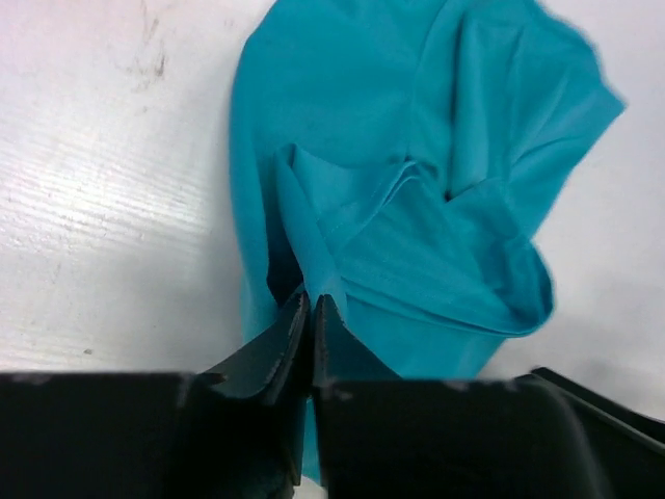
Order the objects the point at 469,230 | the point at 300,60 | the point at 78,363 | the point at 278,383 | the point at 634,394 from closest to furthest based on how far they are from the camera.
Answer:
1. the point at 278,383
2. the point at 78,363
3. the point at 300,60
4. the point at 469,230
5. the point at 634,394

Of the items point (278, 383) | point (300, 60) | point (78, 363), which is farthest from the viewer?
point (300, 60)

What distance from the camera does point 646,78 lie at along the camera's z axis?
0.36 meters

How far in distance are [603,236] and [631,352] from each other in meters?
0.11

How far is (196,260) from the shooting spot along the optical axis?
0.712 ft

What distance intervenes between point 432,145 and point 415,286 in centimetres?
9.0

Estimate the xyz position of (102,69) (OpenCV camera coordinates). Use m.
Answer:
(-0.112, -0.091, 0.199)

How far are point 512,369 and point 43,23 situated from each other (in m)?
0.35

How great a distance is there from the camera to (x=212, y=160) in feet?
0.72

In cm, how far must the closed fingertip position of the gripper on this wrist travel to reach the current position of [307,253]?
6.4

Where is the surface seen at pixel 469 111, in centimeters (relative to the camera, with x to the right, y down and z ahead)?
(9.0, -9.2, 26.3)

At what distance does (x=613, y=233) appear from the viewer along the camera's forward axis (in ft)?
1.12

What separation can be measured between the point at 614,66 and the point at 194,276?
37.6 centimetres

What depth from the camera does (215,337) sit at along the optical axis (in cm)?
22.1

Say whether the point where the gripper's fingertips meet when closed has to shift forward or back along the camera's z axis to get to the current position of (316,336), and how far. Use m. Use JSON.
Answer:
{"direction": "back", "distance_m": 0.047}

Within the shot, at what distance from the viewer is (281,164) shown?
8.78 inches

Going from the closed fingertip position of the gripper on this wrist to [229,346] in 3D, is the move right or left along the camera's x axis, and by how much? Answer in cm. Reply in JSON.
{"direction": "left", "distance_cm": 5.1}

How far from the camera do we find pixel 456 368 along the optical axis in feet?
0.88

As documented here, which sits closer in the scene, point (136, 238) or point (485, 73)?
point (136, 238)

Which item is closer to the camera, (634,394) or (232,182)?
(232,182)

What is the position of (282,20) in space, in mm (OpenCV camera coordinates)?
(-27, -132, 229)

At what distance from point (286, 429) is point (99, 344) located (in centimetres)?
17.8

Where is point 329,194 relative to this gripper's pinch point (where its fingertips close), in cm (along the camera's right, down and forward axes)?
(0.5, -5.1, 8.2)

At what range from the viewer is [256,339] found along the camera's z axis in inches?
3.86

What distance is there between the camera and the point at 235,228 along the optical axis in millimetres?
222

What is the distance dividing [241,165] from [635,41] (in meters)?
0.36

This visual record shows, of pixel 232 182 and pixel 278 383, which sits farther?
pixel 232 182
